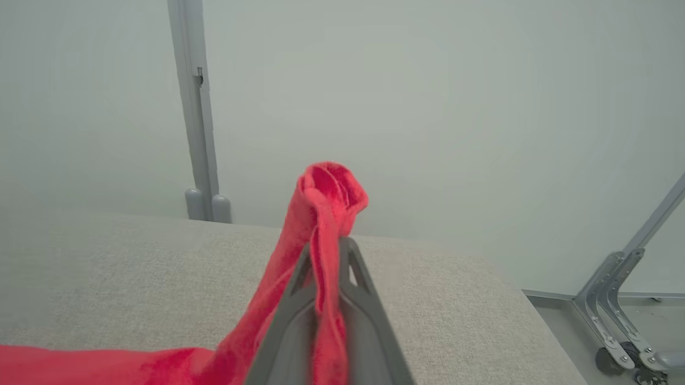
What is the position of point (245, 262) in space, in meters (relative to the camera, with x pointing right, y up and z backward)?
(-0.110, -0.079, -0.334)

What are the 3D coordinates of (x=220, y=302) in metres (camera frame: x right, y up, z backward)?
(-0.117, -0.105, -0.275)

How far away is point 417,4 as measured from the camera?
523 mm

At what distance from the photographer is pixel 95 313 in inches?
9.44

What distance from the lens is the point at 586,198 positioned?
0.697m

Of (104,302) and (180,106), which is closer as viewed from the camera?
(104,302)

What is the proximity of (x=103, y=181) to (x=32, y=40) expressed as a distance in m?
0.298

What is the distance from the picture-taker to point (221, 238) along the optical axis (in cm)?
37.3

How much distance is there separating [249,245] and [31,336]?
211mm

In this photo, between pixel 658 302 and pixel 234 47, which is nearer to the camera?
pixel 234 47

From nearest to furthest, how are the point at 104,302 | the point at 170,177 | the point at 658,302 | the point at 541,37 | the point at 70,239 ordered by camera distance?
the point at 104,302, the point at 70,239, the point at 541,37, the point at 170,177, the point at 658,302

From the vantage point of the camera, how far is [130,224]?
36.8cm

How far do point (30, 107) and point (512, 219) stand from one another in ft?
3.556

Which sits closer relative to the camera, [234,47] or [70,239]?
[70,239]

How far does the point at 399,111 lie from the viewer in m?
0.605

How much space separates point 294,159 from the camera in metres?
0.652

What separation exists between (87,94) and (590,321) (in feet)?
4.192

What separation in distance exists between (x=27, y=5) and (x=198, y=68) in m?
0.317

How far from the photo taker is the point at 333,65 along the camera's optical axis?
565 millimetres

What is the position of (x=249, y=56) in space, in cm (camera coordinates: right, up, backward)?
(-16.7, 24.2, -55.6)

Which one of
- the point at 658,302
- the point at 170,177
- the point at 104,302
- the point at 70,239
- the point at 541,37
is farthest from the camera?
the point at 658,302

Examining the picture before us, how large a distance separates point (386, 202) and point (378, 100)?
0.746 ft

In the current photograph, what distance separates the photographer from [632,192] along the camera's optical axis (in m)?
0.688
